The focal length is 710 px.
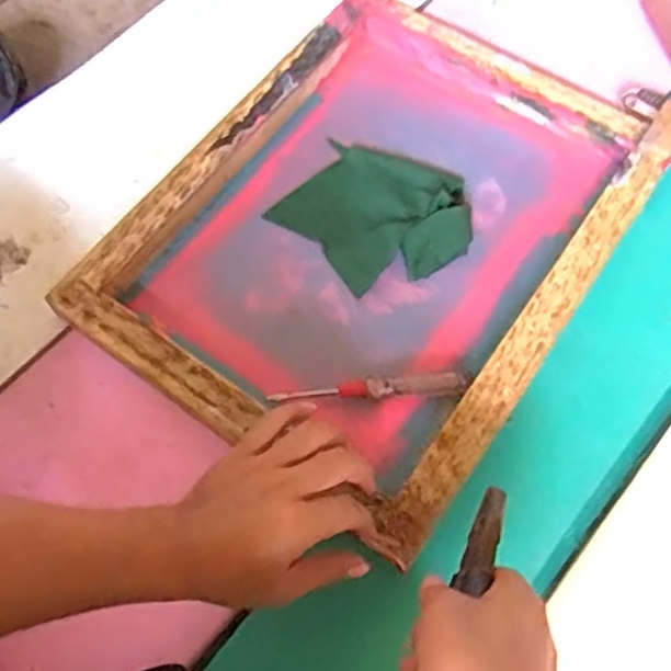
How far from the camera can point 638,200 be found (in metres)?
0.63

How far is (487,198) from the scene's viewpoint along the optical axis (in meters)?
0.67

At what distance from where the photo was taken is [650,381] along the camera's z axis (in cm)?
59.6

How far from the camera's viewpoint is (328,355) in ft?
2.02

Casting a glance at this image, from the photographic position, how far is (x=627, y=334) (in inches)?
24.34

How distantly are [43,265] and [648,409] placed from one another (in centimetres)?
54.6

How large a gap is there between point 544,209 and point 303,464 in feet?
1.18

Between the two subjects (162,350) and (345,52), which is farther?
(345,52)

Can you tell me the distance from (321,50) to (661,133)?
0.33m

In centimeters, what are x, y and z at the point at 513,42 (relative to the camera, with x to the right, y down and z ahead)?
(19.5, -32.2, 78.2)

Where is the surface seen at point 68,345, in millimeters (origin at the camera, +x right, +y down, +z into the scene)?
(-229, 9, 611)

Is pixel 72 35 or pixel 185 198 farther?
pixel 72 35

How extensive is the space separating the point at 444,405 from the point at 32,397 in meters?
0.34

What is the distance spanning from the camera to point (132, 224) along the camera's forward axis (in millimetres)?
634

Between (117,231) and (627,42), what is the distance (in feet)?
1.91

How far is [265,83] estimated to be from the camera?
69.8 centimetres

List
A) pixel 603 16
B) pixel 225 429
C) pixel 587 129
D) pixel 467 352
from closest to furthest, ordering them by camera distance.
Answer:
pixel 225 429 < pixel 467 352 < pixel 587 129 < pixel 603 16

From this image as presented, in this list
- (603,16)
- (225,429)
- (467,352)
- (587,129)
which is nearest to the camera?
(225,429)

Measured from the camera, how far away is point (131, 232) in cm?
63.0

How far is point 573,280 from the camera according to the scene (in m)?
0.60

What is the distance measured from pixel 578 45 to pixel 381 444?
50.8cm

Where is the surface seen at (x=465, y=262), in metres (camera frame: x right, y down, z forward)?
(0.117, -0.066, 0.641)
